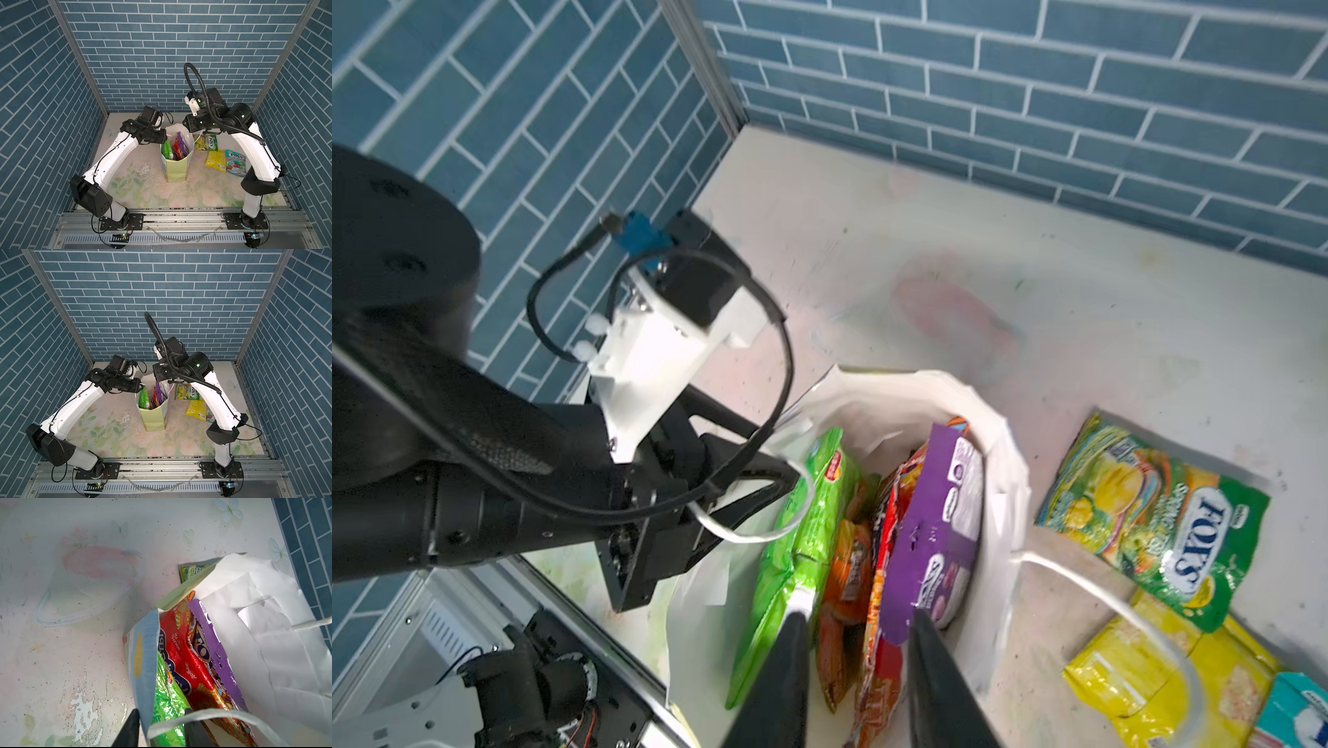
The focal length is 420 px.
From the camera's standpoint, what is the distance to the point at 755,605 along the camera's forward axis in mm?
308

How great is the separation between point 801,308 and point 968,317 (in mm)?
231

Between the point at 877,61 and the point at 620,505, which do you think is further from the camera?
the point at 877,61

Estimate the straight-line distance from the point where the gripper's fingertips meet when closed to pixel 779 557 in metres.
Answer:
0.225

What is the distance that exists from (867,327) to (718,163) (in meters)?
0.463

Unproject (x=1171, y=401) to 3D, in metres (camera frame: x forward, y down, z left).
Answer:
(0.446, 0.029, -0.377)

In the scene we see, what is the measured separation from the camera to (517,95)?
0.512 metres

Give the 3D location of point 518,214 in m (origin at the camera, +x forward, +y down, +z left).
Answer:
(0.556, -0.189, 0.393)

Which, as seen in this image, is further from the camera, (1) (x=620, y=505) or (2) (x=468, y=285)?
(1) (x=620, y=505)

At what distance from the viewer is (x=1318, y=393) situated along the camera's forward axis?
41.5cm

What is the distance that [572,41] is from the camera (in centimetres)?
54.0

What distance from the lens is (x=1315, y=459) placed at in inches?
15.57

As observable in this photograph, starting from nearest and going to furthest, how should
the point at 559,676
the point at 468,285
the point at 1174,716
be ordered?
the point at 468,285 < the point at 1174,716 < the point at 559,676

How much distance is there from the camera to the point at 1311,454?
0.398m

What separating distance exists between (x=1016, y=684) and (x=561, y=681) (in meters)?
0.471

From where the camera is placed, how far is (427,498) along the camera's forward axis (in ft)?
0.543

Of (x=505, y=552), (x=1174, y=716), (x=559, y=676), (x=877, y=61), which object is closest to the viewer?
(x=505, y=552)

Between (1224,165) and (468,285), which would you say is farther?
(1224,165)

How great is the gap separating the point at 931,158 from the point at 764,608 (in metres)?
0.590

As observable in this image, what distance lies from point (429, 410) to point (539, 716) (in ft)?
1.385

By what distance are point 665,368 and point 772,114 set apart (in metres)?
0.679

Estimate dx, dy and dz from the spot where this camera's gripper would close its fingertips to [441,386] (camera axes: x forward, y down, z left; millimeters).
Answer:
(29, -50, 114)

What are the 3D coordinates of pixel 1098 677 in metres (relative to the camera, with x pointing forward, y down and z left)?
(0.359, 0.255, -0.242)

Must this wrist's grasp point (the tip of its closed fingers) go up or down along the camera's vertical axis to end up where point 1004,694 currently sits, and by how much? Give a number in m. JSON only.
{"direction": "down", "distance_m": 0.235}

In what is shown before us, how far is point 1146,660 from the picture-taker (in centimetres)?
35.2

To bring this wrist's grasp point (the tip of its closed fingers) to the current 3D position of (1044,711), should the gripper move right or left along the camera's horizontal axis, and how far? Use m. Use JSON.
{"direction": "right", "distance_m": 0.199}

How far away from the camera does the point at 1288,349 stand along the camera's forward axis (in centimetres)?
43.7
